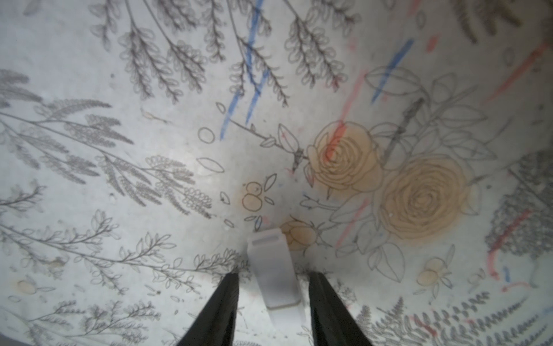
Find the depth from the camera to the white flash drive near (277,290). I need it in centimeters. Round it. 9 cm
